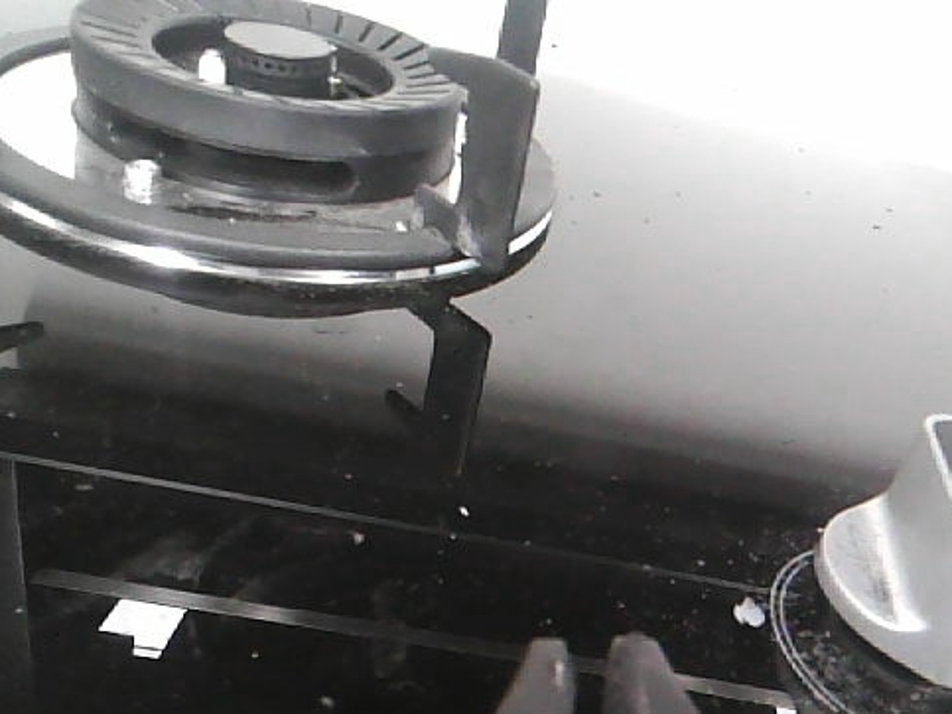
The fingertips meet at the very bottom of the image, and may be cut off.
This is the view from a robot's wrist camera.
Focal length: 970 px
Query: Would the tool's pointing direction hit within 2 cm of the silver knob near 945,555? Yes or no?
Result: no
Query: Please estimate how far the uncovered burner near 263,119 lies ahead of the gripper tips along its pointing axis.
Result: 17.4 cm
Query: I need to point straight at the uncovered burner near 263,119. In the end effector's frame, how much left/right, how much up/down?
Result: left: 8.5 cm; up: 5.9 cm
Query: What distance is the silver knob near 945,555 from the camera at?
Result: 16.5 cm
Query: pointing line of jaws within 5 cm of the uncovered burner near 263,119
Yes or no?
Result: no
